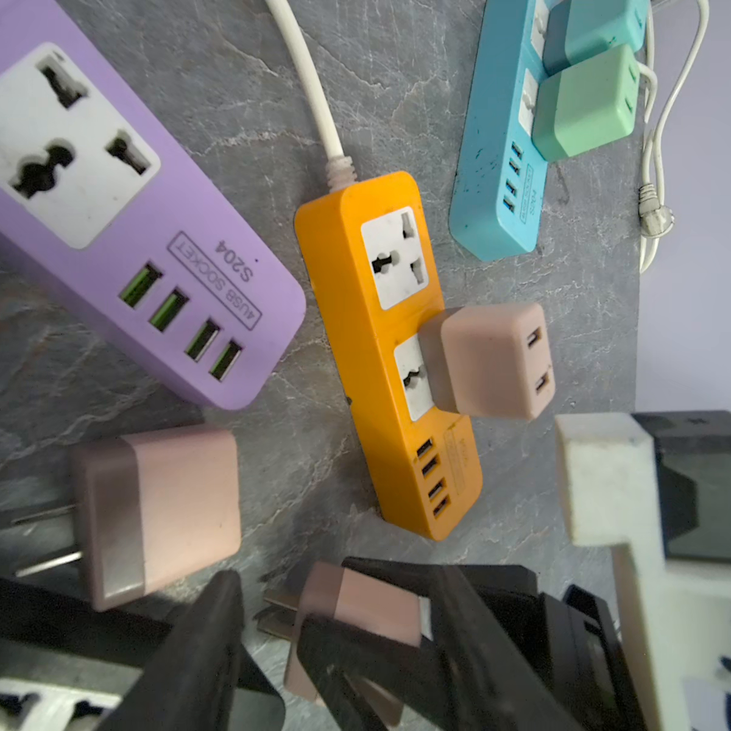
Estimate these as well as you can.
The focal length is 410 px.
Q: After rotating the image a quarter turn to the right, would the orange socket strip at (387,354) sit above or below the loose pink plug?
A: Below
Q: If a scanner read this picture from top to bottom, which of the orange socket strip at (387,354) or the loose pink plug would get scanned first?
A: The orange socket strip
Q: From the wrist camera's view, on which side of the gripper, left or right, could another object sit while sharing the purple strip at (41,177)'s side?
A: Left
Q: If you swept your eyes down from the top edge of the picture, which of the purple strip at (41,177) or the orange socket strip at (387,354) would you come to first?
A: The purple strip
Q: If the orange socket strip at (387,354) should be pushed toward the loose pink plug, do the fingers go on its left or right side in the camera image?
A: Right
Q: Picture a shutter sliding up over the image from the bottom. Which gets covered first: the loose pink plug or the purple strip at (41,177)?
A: The loose pink plug
